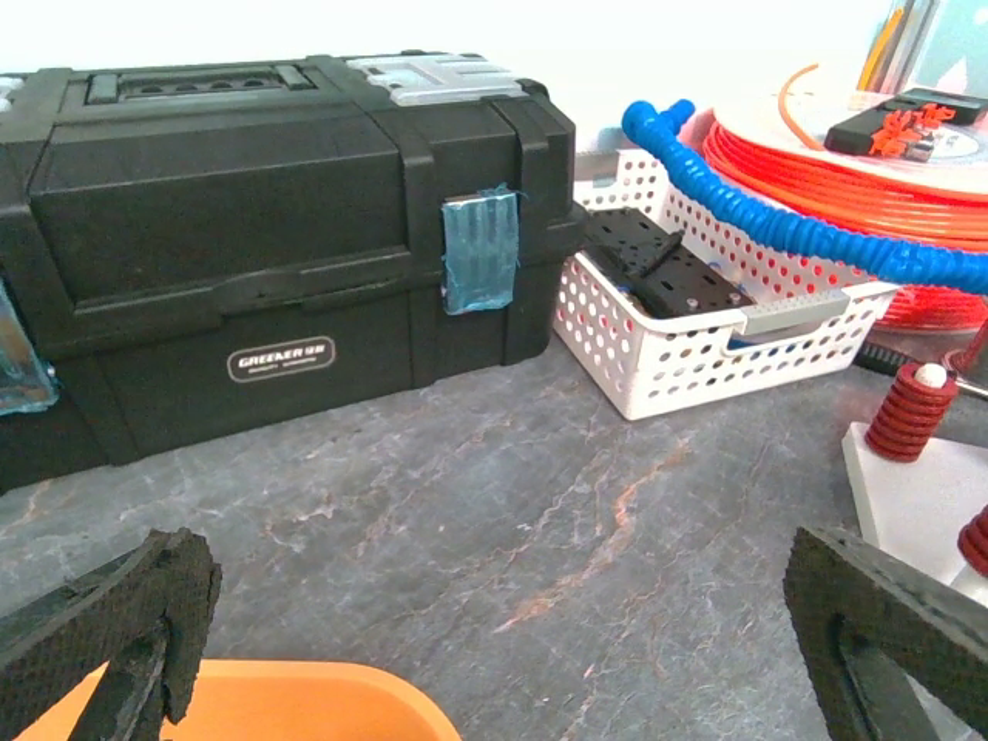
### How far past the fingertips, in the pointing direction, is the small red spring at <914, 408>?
Looks like 22.6 cm.

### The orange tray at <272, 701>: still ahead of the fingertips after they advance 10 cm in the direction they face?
No.

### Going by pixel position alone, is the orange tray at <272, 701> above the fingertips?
No.

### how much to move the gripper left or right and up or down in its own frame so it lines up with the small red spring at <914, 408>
Go 22.9 cm to the right and 8.9 cm down.

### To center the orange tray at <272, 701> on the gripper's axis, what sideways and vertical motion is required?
The alignment correction needed for the orange tray at <272, 701> in the gripper frame is 8.5 cm to the left and 12.8 cm down.

